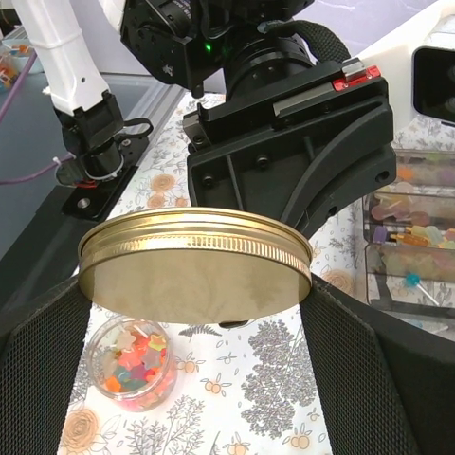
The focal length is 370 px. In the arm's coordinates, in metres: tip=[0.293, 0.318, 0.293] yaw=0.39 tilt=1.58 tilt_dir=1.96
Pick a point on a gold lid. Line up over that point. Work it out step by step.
Gold lid: pixel (191, 264)
Going straight down, the gripper lands at: (227, 435)
Gap right in the image ≈ 0.004 m
Gap up in the image ≈ -0.018 m (measured in the arm's xy plane; from this camera angle, the point appears above the landing spot)
Image right, in the arm's axes = (cos(yaw), sin(yaw)) = (cos(0.39), sin(0.39)) = (0.925, 0.380)
Image up, in the arm's axes = (-sin(yaw), cos(yaw)) = (-0.380, 0.925)
Move = gap right * image right + gap up * image up = 0.004 * (0.925, 0.380) + (-0.018) * (-0.380, 0.925) = (0.011, -0.015) m
Target = tip + move = (0.293, 0.318) + (0.011, -0.015) = (0.304, 0.303) m
Length of the move = sqrt(0.011^2 + (-0.015)^2) = 0.019 m
Lined up before the move (within 0.02 m)? 0.019 < 0.02, so yes
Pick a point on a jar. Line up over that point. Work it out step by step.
Jar: pixel (130, 362)
Going straight down, the gripper lands at: (227, 435)
Gap right in the image ≈ -0.092 m
Gap up in the image ≈ 0.060 m
Image right, in the arm's axes = (cos(yaw), sin(yaw)) = (cos(0.39), sin(0.39)) = (0.925, 0.380)
Image up, in the arm's axes = (-sin(yaw), cos(yaw)) = (-0.380, 0.925)
Move = gap right * image right + gap up * image up = -0.092 * (0.925, 0.380) + 0.060 * (-0.380, 0.925) = (-0.108, 0.021) m
Target = tip + move = (0.293, 0.318) + (-0.108, 0.021) = (0.185, 0.339) m
Length of the move = sqrt((-0.108)^2 + 0.021^2) = 0.110 m
Lined up before the move (within 0.02 m)? 0.110 >= 0.02, so no
